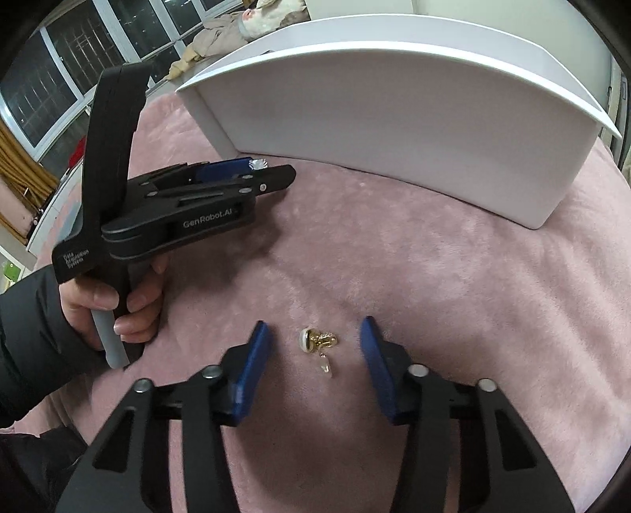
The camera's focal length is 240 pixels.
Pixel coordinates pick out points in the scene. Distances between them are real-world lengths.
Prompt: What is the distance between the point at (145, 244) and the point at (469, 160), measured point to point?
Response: The distance is about 176 mm.

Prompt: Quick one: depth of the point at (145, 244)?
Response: 91 mm or so.

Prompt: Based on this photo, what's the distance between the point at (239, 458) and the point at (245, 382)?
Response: Around 79 mm.

